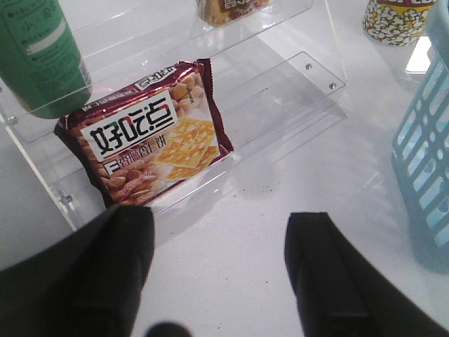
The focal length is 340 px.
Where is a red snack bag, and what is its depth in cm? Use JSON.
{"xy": [150, 135], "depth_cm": 31.3}
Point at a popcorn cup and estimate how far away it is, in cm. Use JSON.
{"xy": [395, 22], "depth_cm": 49.0}
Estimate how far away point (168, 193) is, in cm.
38.1
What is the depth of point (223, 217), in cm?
36.8
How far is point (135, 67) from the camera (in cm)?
49.7
